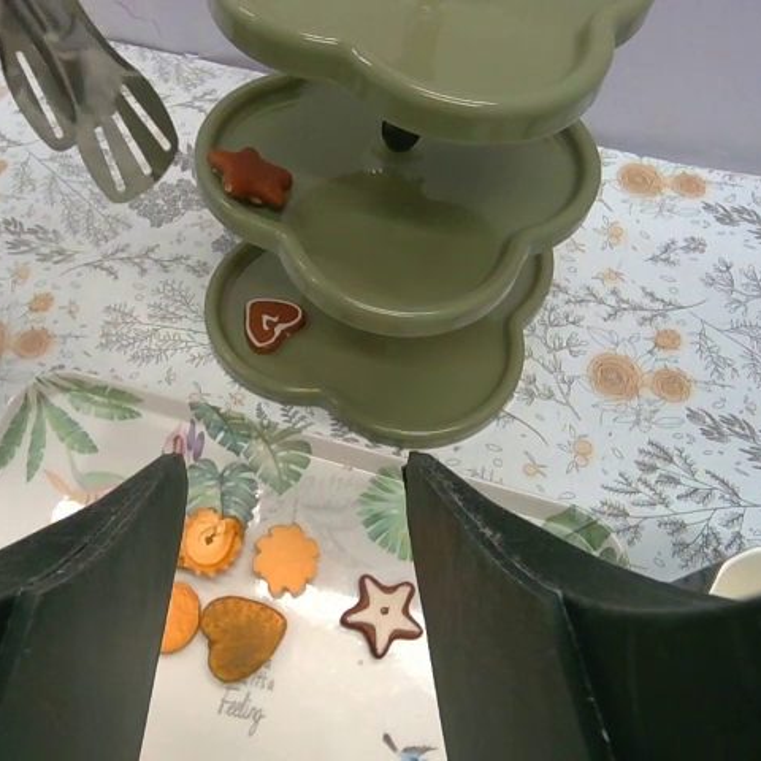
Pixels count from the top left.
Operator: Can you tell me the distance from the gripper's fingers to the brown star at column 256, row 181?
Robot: roughly 9.6 inches
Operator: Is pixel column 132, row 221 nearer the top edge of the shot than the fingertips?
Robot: yes
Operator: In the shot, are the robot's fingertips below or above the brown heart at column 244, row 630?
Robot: above
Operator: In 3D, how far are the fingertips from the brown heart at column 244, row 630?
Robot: roughly 10.6 inches
